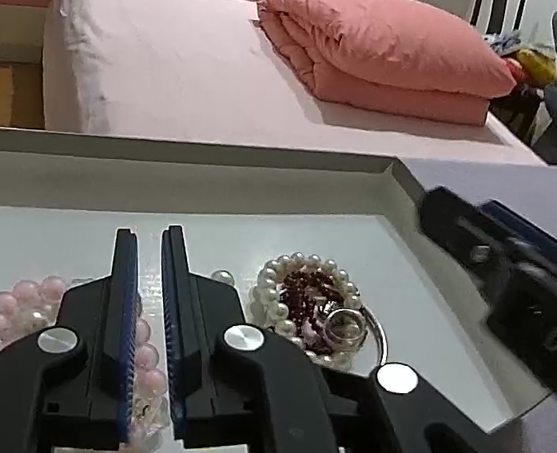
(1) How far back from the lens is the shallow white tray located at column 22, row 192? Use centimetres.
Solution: Approximately 24.3 cm
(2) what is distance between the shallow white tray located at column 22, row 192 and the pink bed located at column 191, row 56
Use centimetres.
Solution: Approximately 101.9 cm
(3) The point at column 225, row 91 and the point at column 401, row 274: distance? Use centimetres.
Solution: Approximately 88.2 cm
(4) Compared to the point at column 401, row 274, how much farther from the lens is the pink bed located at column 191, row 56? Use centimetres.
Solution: Approximately 85.7 cm
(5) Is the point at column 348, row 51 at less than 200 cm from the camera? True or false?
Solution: True
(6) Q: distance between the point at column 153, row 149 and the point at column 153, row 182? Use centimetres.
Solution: Approximately 2.0 cm
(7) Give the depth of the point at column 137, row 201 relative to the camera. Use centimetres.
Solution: Approximately 27.6 cm
